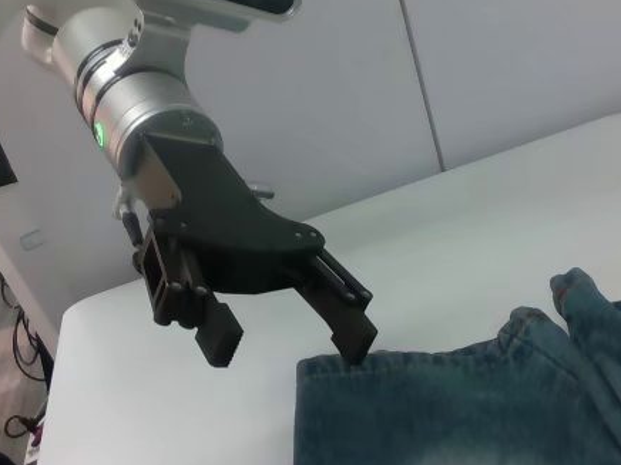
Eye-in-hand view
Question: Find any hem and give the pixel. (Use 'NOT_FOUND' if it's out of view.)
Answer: [419, 363]

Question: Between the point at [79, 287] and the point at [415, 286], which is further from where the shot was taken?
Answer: The point at [79, 287]

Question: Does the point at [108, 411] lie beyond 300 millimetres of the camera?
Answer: Yes

